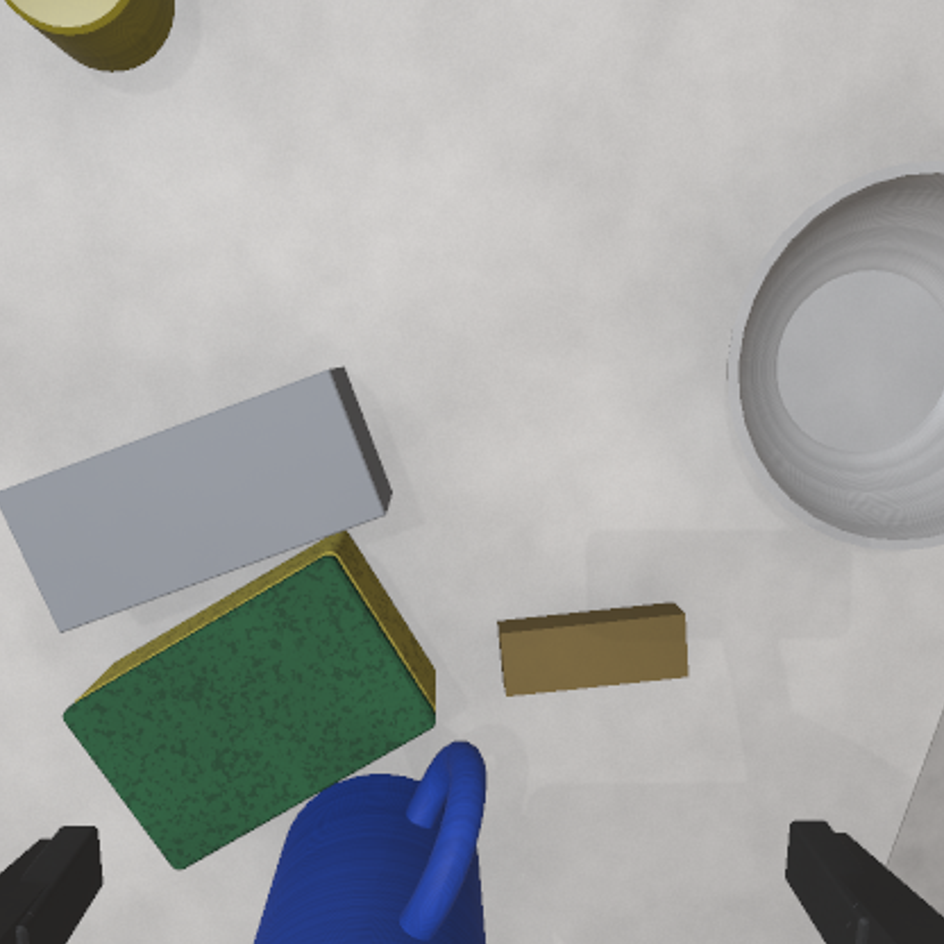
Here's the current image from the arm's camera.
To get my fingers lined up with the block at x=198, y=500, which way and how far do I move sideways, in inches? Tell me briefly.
Best guess: 2.6 inches left.

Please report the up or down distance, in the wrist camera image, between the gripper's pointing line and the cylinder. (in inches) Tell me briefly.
Around 5.8 inches up, I think.

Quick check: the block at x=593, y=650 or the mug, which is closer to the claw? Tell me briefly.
That would be the mug.

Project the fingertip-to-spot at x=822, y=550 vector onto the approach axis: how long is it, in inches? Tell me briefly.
I'd say 6.2 inches.

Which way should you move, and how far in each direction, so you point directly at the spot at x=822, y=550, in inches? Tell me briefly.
4.7 inches right and 0.2 inches up, then it's aligned.

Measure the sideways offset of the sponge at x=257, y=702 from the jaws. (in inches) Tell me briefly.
2.1 inches left, approximately.

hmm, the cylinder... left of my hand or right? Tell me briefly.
Easy: left.

